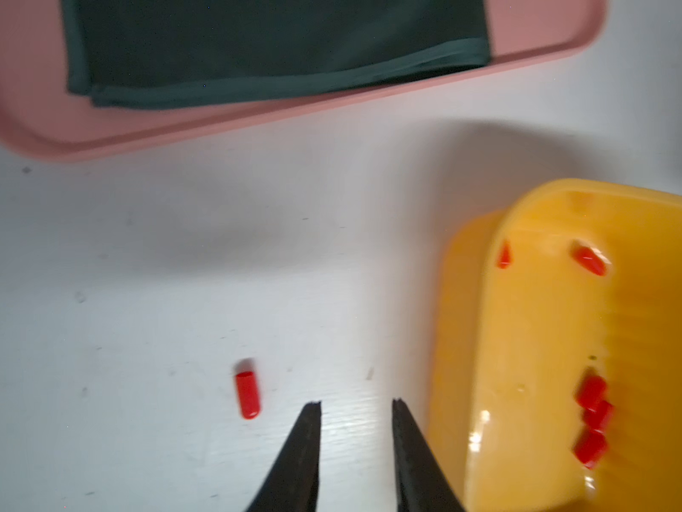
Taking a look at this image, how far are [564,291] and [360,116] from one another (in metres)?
0.18

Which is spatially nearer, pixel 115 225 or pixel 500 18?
pixel 115 225

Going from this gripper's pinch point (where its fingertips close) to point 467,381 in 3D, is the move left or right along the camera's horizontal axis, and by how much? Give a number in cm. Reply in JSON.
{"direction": "right", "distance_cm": 5.4}

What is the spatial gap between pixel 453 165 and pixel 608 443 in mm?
220

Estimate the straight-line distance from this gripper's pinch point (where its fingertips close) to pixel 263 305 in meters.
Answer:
0.10

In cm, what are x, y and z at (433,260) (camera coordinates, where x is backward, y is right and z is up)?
(-18.8, 6.2, -0.2)

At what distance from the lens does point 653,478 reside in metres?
0.17

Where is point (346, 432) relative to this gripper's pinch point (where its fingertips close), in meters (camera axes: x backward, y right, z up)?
(-0.087, -0.002, -0.055)

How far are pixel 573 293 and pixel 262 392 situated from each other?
0.22 metres

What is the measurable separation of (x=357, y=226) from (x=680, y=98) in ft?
0.94

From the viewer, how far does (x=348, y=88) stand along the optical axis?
0.17 metres

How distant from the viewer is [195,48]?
15.6 cm

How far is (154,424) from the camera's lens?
0.550 ft

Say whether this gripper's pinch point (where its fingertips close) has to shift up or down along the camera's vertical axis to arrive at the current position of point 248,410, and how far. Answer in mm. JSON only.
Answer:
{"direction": "down", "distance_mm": 33}

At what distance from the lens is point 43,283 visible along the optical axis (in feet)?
0.52

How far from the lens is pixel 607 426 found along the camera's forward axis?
20.0 centimetres

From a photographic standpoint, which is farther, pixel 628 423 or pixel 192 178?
pixel 628 423

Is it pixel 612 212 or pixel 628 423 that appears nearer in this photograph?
pixel 612 212

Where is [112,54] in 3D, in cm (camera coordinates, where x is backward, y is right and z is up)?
(-15.1, -11.5, 9.6)

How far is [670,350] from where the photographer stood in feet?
0.56

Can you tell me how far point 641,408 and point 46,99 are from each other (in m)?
0.39

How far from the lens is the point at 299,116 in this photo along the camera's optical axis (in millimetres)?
173

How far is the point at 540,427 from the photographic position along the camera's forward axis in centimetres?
19.9

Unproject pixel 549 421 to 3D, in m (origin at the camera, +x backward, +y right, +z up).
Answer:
(-0.200, 0.152, -0.112)

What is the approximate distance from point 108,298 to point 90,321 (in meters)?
0.01
